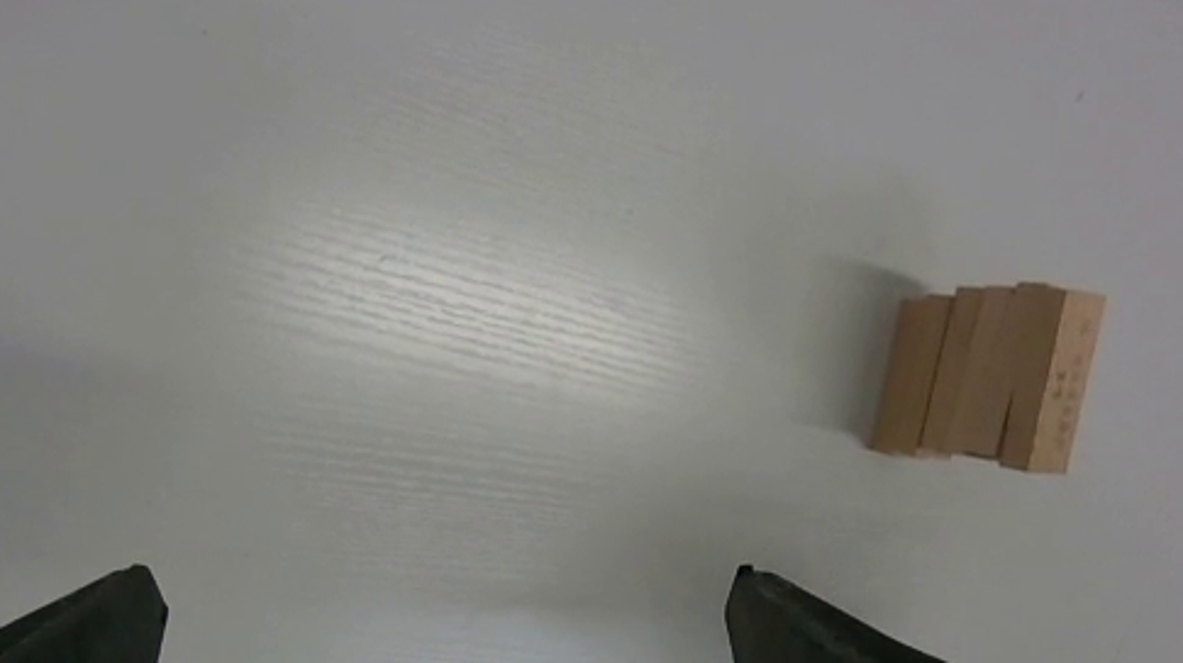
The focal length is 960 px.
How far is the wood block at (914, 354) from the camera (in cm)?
44.7
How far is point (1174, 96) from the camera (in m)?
0.497
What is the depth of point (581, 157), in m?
0.374
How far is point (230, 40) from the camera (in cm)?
31.6
